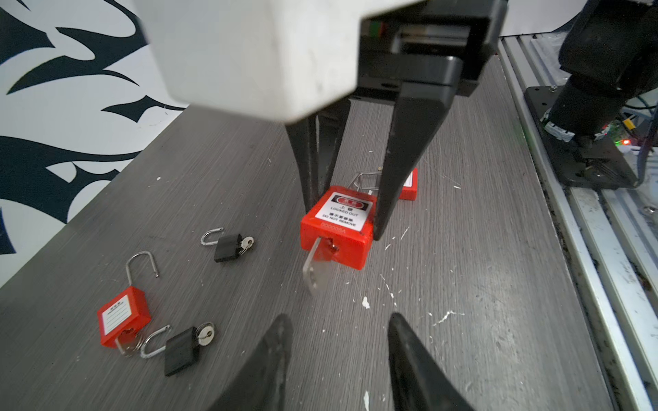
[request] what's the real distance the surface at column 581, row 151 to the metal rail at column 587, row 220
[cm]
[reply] About 9.0 cm
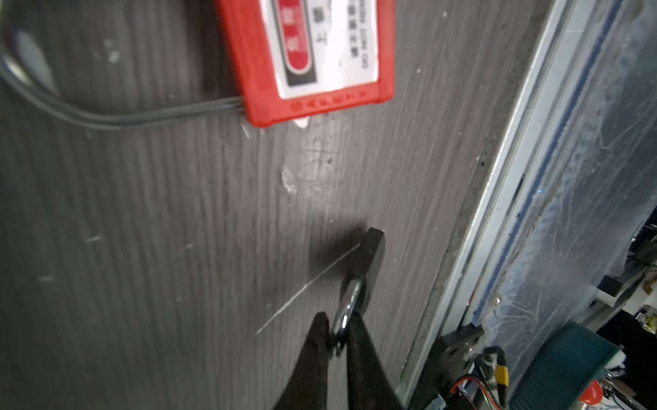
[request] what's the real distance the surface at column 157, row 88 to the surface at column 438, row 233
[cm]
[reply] About 15.2 cm
